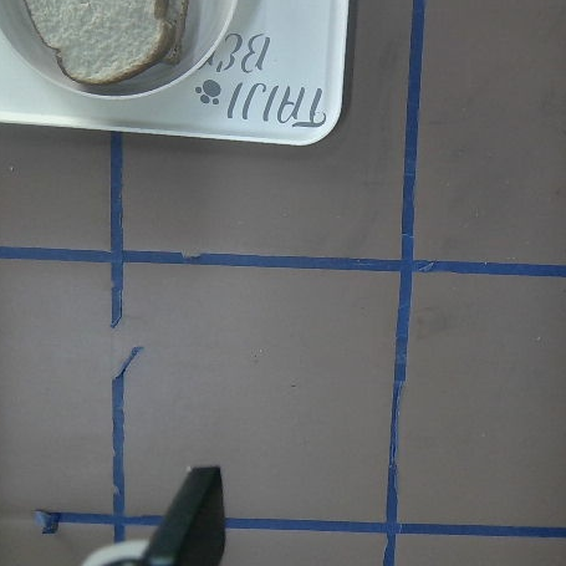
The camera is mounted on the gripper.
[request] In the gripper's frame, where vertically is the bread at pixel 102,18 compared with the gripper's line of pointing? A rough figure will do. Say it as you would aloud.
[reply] Up: twenty-one centimetres
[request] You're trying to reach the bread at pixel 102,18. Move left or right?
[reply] Left
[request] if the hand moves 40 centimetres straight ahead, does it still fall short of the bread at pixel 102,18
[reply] No
